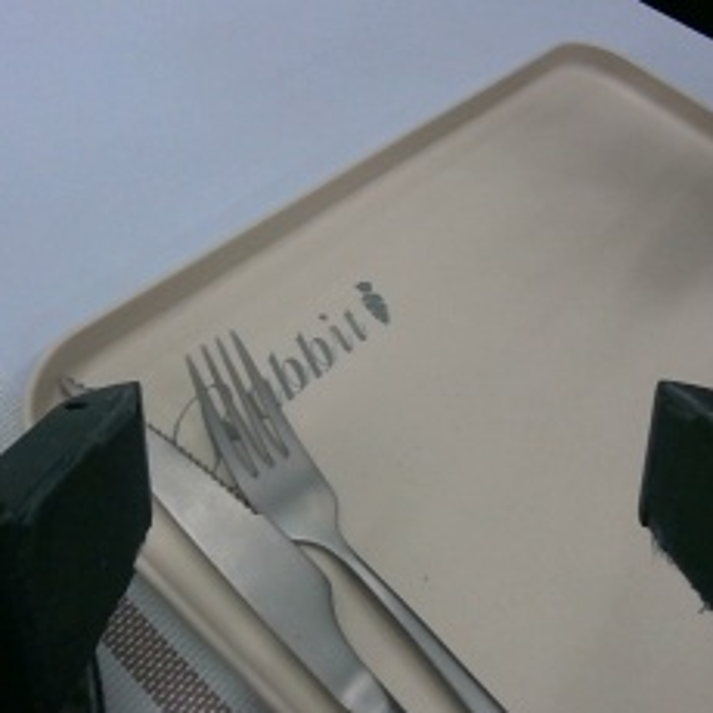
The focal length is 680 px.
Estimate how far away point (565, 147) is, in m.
0.34
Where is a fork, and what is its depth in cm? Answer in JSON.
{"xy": [277, 472], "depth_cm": 20.2}
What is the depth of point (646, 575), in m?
0.21
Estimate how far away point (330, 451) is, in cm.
21.1
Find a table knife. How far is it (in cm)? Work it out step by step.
Position in the image: (274, 575)
Edges: (256, 613), (311, 563)
Size in the image = sqrt((311 - 256)^2 + (613 - 563)^2) = 74 px
Physical size ≈ 2.0 cm
Distance from the camera = focal length * physical size / size in the image = 680 * 2.0 / 74 = 18.4 cm
